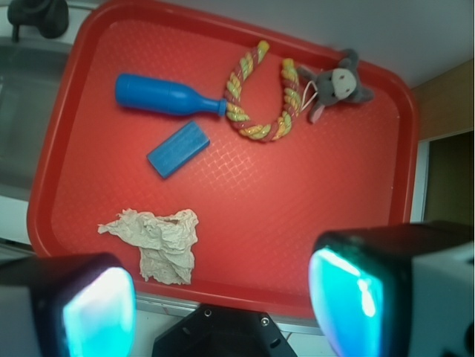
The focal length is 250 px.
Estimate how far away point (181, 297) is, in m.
0.226
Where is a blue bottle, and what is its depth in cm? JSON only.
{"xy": [165, 94], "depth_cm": 22.1}
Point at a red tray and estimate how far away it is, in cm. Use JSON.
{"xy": [67, 140], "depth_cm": 22.7}
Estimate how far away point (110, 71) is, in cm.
23.6
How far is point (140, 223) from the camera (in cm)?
21.6
